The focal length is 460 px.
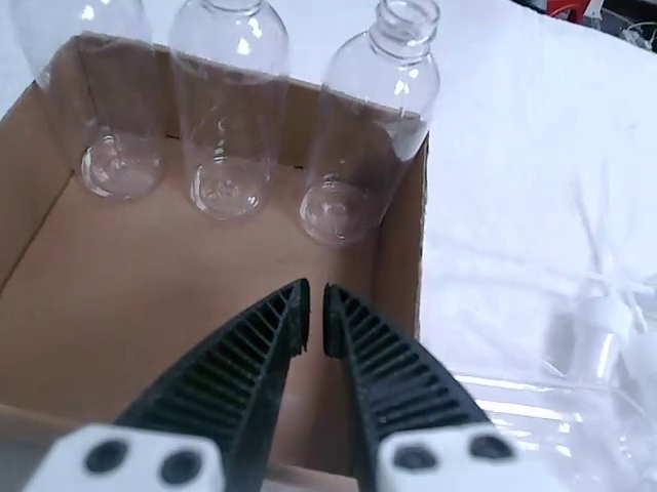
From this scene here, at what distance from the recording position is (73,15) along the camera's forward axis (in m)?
0.144

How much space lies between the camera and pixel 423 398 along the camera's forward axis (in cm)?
8.9

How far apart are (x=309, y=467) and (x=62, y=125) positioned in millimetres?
167

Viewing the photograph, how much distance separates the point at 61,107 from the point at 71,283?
72mm

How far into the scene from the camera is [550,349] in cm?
23.2

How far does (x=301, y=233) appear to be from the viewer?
23.8 centimetres

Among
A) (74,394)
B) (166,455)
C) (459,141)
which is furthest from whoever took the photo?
(459,141)

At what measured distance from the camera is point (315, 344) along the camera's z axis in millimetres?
207

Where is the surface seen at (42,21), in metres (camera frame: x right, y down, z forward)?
(-0.090, -0.069, 0.140)

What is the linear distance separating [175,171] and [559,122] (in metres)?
0.271

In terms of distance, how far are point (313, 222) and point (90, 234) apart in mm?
102

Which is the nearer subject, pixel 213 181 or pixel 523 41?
pixel 213 181

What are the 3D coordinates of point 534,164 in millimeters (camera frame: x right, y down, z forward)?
(131, -54, 309)

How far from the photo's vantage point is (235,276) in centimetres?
21.7

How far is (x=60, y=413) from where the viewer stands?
17.0cm

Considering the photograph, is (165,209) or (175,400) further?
(165,209)

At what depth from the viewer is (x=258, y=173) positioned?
21.3 cm

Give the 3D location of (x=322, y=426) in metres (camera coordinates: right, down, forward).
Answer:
(-0.006, 0.073, 0.188)

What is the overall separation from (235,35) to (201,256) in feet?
0.339

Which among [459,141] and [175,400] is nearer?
[175,400]

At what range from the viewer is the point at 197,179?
21.3cm

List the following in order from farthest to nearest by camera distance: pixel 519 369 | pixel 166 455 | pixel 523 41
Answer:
pixel 523 41, pixel 519 369, pixel 166 455

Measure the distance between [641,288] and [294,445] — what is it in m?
0.217
